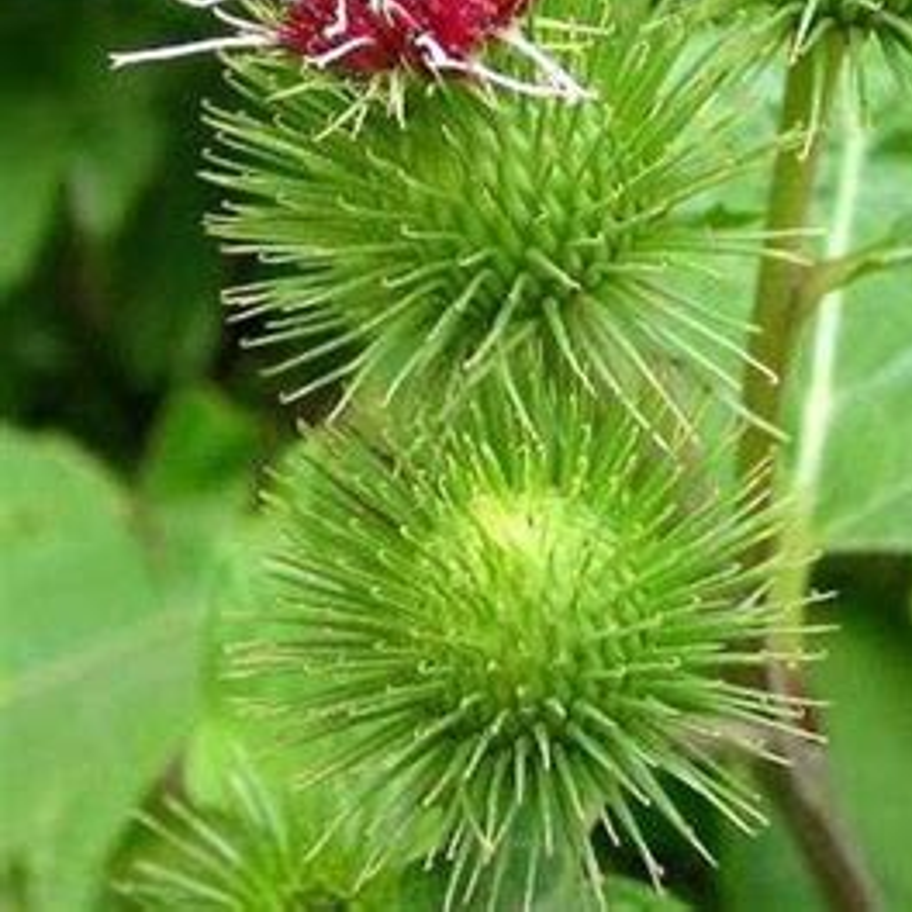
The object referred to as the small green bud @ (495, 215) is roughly 3.3 cm long.
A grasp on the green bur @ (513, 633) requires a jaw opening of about 3.4 cm.
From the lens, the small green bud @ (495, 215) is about 30.5 cm away.
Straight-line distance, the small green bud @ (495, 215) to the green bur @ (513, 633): 2.6 cm.
